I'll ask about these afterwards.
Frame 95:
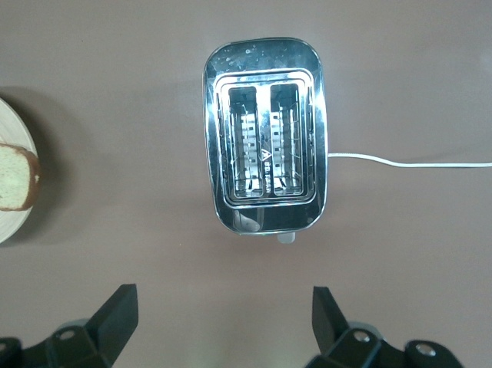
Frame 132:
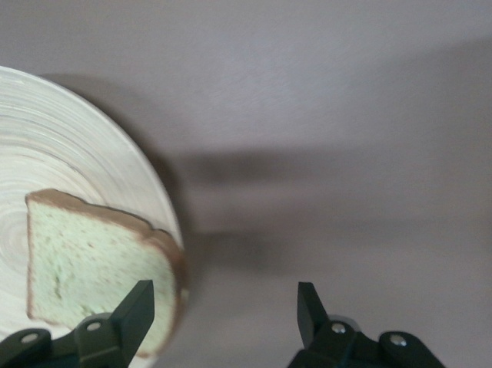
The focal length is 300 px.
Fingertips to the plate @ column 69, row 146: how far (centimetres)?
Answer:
17.6 cm, roughly.
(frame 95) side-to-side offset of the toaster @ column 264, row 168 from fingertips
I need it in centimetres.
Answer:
3.6 cm right, more or less.
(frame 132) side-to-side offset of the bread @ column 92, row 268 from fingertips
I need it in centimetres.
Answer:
Close to 11.2 cm left.
